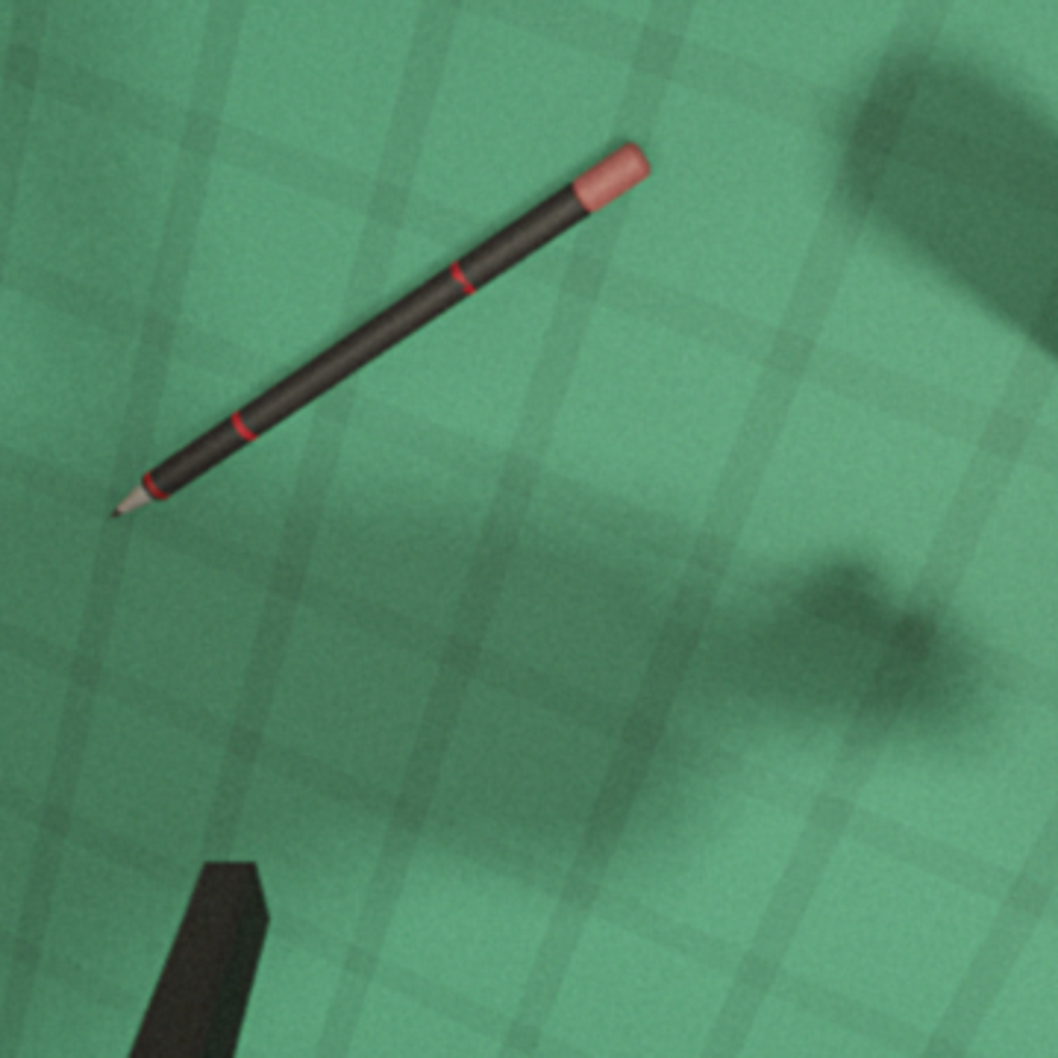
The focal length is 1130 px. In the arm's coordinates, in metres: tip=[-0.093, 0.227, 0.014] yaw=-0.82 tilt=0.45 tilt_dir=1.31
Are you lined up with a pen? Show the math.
Pen: pixel (395, 324)
Spot straight below the gripper: (757, 650)
Offset right in the image ~ -0.072 m
Offset up in the image ~ 0.063 m
Image right, in the arm's axes = (cos(yaw), sin(yaw)) = (cos(-0.82), sin(-0.82)) = (0.682, -0.731)
Image up, in the arm's axes = (-sin(yaw), cos(yaw)) = (0.731, 0.682)
Move = offset right * image right + offset up * image up = -0.072 * (0.682, -0.731) + 0.063 * (0.731, 0.682) = (-0.003, 0.096) m
Target = tip + move = (-0.093, 0.227) + (-0.003, 0.096) = (-0.096, 0.323) m
Distance to move = sqrt((-0.003)**2 + 0.096**2) = 0.096 m
Lined up (within 0.02 m)? 0.096 >= 0.02, so no
